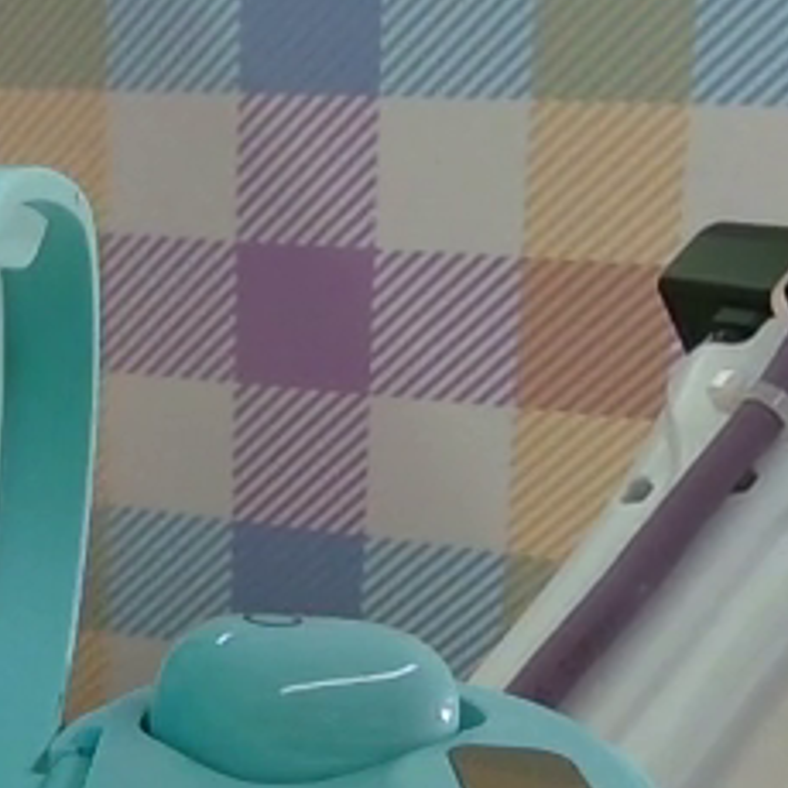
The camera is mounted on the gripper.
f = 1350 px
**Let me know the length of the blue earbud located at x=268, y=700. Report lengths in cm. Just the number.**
2

